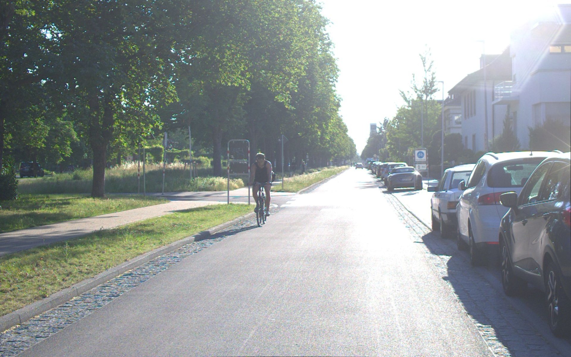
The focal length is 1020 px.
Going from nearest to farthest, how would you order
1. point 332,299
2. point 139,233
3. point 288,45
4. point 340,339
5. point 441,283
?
point 340,339, point 332,299, point 441,283, point 139,233, point 288,45

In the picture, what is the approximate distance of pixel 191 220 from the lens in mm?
23773

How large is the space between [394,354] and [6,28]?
19026 millimetres

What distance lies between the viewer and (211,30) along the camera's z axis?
3151cm

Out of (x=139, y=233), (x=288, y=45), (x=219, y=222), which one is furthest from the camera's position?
(x=288, y=45)

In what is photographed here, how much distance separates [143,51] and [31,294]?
80.7 ft

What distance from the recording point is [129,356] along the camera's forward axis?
7970mm

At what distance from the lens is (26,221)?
21713 millimetres

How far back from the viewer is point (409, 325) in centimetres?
926

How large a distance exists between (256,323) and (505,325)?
231 cm

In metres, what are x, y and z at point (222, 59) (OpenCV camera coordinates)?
(-2.25, -4.21, 37.53)

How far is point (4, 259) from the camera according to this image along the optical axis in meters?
14.2

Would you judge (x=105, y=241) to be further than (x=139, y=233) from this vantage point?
No

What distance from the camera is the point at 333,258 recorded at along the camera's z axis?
1516cm

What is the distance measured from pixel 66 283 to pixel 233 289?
6.72 feet

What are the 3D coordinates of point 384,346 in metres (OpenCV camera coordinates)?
(0.82, 1.38, 8.25)

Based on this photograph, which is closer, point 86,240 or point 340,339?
point 340,339

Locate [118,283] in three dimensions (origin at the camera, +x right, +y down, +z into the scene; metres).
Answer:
(-2.05, 1.35, 12.70)

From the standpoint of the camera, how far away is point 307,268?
13.7 metres

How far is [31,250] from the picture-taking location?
51.5ft

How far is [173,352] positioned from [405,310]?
2.97m

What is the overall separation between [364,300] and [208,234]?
10.3 meters

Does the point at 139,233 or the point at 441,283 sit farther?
the point at 139,233
